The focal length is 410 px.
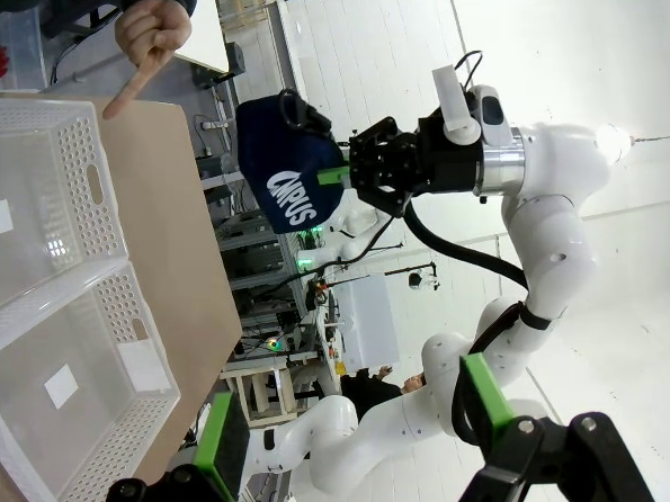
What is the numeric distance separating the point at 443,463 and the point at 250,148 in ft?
9.52

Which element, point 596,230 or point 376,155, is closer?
point 376,155

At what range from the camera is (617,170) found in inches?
126.21

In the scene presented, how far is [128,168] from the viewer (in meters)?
0.59

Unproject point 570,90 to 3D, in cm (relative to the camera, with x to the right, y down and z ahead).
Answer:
(209.8, -144.8, 304.0)

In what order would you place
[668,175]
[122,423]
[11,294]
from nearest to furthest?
[11,294] → [122,423] → [668,175]

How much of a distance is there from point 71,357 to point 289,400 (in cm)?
219.7

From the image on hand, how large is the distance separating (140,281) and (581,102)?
3.80m

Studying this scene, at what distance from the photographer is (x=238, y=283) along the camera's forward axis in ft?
7.61

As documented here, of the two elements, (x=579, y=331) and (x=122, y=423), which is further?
(x=579, y=331)

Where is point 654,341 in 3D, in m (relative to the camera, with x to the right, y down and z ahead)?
(2.965, 0.802, 2.890)

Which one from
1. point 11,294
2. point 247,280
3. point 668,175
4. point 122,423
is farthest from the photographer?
point 668,175

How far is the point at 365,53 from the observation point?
10.316 ft

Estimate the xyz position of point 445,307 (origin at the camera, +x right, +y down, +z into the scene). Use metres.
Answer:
(1.064, 0.542, 3.807)

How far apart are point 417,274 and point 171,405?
316.6 centimetres

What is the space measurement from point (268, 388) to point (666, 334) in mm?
3599

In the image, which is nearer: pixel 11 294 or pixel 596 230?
pixel 11 294

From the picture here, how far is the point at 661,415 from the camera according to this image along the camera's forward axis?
2.15 m

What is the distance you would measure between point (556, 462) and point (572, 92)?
390.3cm

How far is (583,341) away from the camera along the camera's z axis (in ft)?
10.83

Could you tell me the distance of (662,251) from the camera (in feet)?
11.13

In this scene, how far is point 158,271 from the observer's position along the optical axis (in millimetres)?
633

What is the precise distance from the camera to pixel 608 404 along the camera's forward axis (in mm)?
2502
